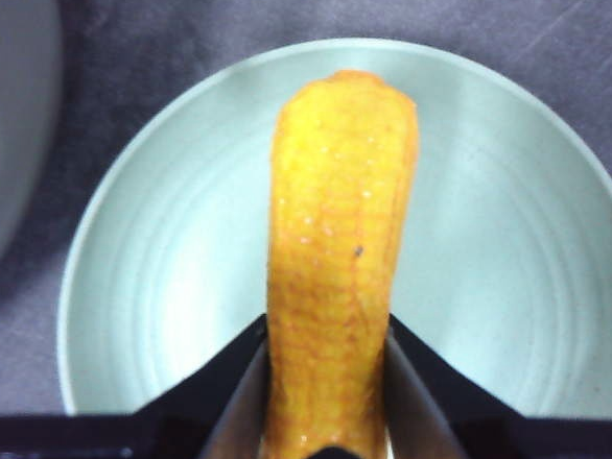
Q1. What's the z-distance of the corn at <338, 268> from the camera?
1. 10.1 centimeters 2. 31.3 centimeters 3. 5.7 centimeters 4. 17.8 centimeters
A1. 1. 10.1 centimeters

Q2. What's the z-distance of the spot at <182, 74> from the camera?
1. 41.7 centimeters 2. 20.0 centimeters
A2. 2. 20.0 centimeters

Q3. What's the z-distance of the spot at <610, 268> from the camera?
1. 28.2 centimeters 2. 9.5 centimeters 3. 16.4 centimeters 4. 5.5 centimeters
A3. 3. 16.4 centimeters

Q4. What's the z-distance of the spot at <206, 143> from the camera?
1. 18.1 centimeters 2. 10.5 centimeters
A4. 1. 18.1 centimeters

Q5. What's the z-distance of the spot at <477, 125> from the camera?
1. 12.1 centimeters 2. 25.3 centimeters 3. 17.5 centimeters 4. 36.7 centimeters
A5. 3. 17.5 centimeters

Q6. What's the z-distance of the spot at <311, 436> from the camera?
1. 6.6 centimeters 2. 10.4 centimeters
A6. 2. 10.4 centimeters

